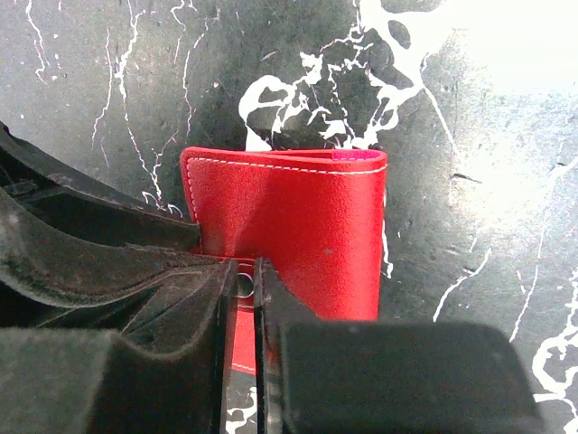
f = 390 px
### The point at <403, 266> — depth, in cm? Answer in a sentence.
The point at <403, 266> lies at roughly 15.6 centimetres from the camera.

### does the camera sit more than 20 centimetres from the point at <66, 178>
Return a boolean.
false

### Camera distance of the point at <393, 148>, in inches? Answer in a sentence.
The point at <393, 148> is at a depth of 5.4 inches.

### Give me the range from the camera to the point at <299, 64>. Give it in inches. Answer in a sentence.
The distance between the lens and the point at <299, 64> is 5.2 inches.

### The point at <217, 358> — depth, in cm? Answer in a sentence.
The z-distance from the camera to the point at <217, 358> is 9.5 centimetres.

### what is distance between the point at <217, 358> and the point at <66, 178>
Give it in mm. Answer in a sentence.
The 3D distance between the point at <217, 358> and the point at <66, 178> comes to 64 millimetres.

